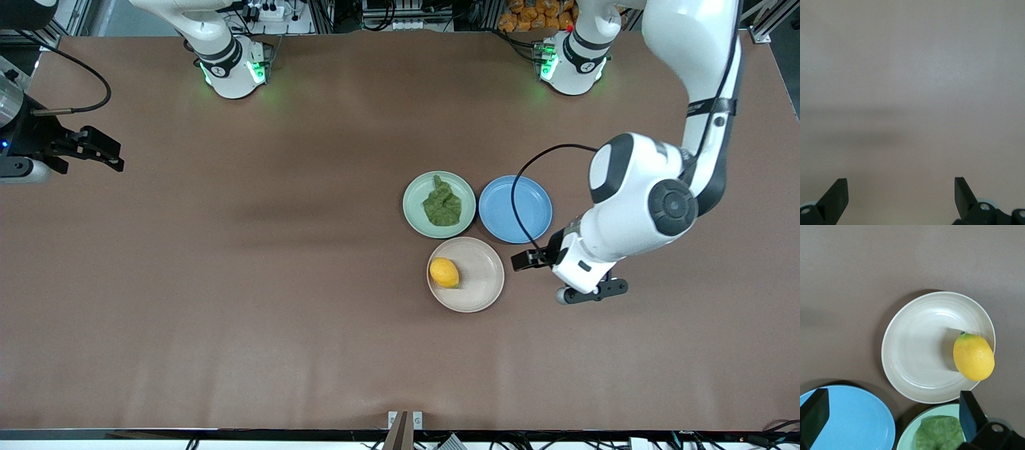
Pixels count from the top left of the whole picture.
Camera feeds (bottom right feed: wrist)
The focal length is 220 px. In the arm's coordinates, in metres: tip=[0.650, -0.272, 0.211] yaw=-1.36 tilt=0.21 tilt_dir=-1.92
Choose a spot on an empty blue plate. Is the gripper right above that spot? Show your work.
Empty blue plate: at (854, 423)
Spot straight below the gripper: (878, 330)
Error right in the picture ≈ -0.051 m
Error up in the picture ≈ -0.168 m
Picture right, in the arm's axes = (cos(yaw), sin(yaw)) = (cos(-1.36), sin(-1.36)) = (0.209, -0.978)
Picture up, in the arm's axes = (-sin(yaw), cos(yaw)) = (0.978, 0.209)
Move = error right × picture right + error up × picture up = -0.051 × (0.209, -0.978) + (-0.168) × (0.978, 0.209) = (-0.175, 0.015) m
Target = tip + move = (0.650, -0.272) + (-0.175, 0.015) = (0.475, -0.257) m
Length of the move = √((-0.175)² + 0.015²) = 0.176 m
Lined up (within 0.02 m)? 0.176 ≥ 0.02, so no
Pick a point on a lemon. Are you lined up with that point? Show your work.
Lemon: at (973, 357)
Spot straight below the gripper: (878, 330)
Error right in the picture ≈ 0.140 m
Error up in the picture ≈ -0.038 m
Picture right, in the arm's axes = (cos(yaw), sin(yaw)) = (cos(-1.36), sin(-1.36)) = (0.209, -0.978)
Picture up, in the arm's axes = (-sin(yaw), cos(yaw)) = (0.978, 0.209)
Move = error right × picture right + error up × picture up = 0.140 × (0.209, -0.978) + (-0.038) × (0.978, 0.209) = (-0.008, -0.145) m
Target = tip + move = (0.650, -0.272) + (-0.008, -0.145) = (0.642, -0.417) m
Length of the move = √((-0.008)² + (-0.145)²) = 0.145 m
Lined up (within 0.02 m)? 0.145 ≥ 0.02, so no
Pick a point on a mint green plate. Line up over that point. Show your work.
Mint green plate: at (910, 439)
Spot straight below the gripper: (878, 330)
Error right in the picture ≈ 0.048 m
Error up in the picture ≈ -0.215 m
Picture right, in the arm's axes = (cos(yaw), sin(yaw)) = (cos(-1.36), sin(-1.36)) = (0.209, -0.978)
Picture up, in the arm's axes = (-sin(yaw), cos(yaw)) = (0.978, 0.209)
Move = error right × picture right + error up × picture up = 0.048 × (0.209, -0.978) + (-0.215) × (0.978, 0.209) = (-0.200, -0.092) m
Target = tip + move = (0.650, -0.272) + (-0.200, -0.092) = (0.450, -0.364) m
Length of the move = √((-0.200)² + (-0.092)²) = 0.220 m
Lined up before moving (within 0.02 m)? 0.220 ≥ 0.02, so no
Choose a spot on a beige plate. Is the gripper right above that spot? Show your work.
Beige plate: at (918, 349)
Spot straight below the gripper: (878, 330)
Error right in the picture ≈ 0.066 m
Error up in the picture ≈ -0.037 m
Picture right, in the arm's axes = (cos(yaw), sin(yaw)) = (cos(-1.36), sin(-1.36)) = (0.209, -0.978)
Picture up, in the arm's axes = (-sin(yaw), cos(yaw)) = (0.978, 0.209)
Move = error right × picture right + error up × picture up = 0.066 × (0.209, -0.978) + (-0.037) × (0.978, 0.209) = (-0.022, -0.072) m
Target = tip + move = (0.650, -0.272) + (-0.022, -0.072) = (0.628, -0.344) m
Length of the move = √((-0.022)² + (-0.072)²) = 0.075 m
Lined up (within 0.02 m)? 0.075 ≥ 0.02, so no
